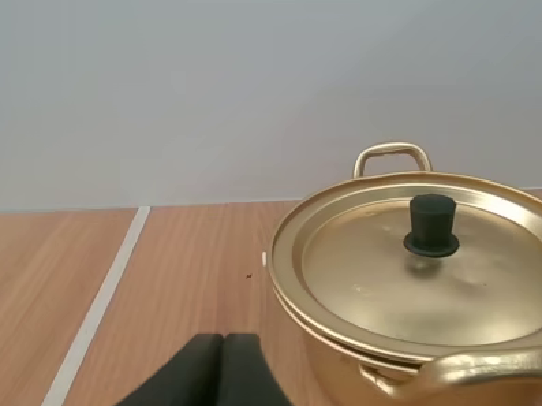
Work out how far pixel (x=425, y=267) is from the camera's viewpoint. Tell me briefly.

I'd say 257 millimetres.

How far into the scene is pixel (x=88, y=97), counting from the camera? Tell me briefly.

Looks like 453 millimetres.

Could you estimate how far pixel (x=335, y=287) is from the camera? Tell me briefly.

Around 257 millimetres.

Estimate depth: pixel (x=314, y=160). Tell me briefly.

I'd say 475 millimetres.

